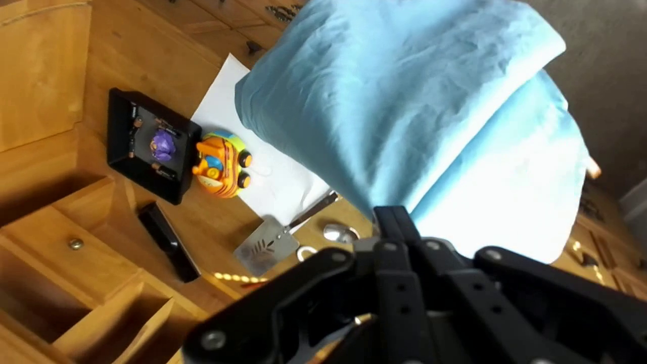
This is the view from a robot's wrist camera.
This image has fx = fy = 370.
In reality, the toy car at (220, 165) is 3.3 inches wide.
distance from the toy car at (220, 165) to the spatula at (267, 246) is roughly 7.3 inches
Relative to the camera, the toy car at (220, 165) sits at a depth of 24.6 inches.
